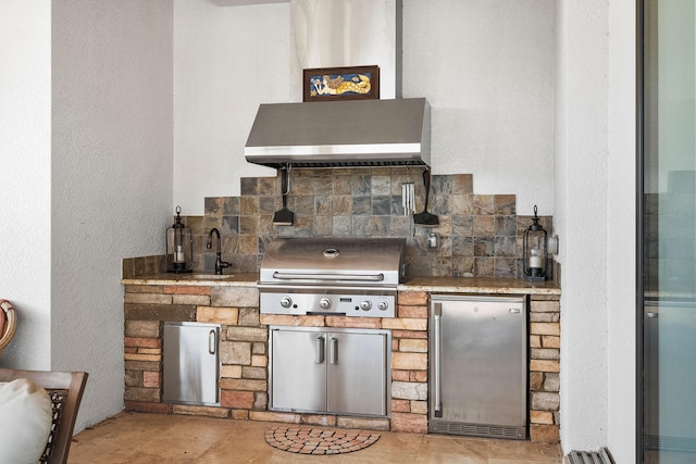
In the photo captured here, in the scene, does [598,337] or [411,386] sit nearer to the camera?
[598,337]

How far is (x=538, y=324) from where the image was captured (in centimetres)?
333

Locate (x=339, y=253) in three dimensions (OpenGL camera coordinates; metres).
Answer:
(-0.05, -0.13, -3.78)

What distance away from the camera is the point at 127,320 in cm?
389

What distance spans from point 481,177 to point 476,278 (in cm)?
67

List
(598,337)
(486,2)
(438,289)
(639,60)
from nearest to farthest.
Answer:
1. (639,60)
2. (598,337)
3. (438,289)
4. (486,2)

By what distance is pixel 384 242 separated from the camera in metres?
3.89

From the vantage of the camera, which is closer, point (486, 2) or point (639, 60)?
point (639, 60)

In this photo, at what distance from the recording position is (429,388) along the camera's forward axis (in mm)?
3482

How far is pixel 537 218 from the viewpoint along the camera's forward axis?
3.91 metres

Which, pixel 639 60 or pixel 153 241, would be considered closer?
pixel 639 60

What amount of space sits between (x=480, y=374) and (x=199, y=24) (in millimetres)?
3100

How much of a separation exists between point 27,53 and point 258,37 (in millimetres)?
1603

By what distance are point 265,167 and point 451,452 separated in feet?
7.47

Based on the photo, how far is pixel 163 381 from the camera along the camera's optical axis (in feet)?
12.7

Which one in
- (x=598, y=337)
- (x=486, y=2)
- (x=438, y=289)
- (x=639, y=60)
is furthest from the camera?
(x=486, y=2)

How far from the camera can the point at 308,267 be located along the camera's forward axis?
12.1 feet

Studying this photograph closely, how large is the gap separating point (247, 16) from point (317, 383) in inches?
102

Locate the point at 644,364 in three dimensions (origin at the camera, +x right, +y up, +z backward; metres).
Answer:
(1.13, -0.51, -2.36)

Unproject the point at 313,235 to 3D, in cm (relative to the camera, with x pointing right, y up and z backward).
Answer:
(-24, -2, -429)

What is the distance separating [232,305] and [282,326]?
34 cm

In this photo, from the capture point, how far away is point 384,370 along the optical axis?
354 centimetres

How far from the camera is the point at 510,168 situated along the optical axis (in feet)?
13.1
